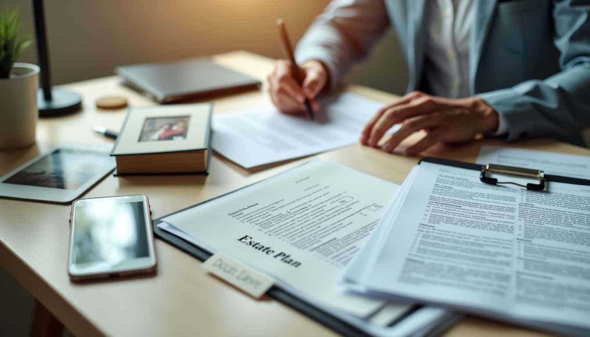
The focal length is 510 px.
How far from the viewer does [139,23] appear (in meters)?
1.54

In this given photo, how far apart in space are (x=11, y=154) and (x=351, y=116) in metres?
0.59

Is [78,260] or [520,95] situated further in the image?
[520,95]

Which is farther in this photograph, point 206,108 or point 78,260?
point 206,108

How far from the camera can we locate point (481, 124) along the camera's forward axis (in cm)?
83

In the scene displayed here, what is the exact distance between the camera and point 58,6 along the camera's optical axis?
1.36 metres

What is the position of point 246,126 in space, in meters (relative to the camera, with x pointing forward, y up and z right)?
(0.91, 0.08, -0.09)

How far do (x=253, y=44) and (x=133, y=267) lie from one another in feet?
4.89

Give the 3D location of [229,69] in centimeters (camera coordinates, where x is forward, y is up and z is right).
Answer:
(122, 24, -16)

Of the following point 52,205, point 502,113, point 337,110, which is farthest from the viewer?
point 337,110

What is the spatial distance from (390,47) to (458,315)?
2044 millimetres

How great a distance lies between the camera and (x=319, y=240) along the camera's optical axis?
1.77 feet

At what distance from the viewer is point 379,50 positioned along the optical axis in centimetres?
232

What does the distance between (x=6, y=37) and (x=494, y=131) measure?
2.60 ft

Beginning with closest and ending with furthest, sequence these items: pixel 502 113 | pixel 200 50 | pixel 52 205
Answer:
pixel 52 205 → pixel 502 113 → pixel 200 50

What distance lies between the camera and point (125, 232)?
0.55 m

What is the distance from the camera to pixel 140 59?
1.58 m

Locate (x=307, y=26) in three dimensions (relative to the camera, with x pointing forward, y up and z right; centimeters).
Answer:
(202, 56, 5)

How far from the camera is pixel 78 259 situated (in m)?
0.51

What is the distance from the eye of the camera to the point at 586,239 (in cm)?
52

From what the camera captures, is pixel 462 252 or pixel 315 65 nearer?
pixel 462 252

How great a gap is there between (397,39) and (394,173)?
1.73m

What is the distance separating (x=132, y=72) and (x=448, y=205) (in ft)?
2.74
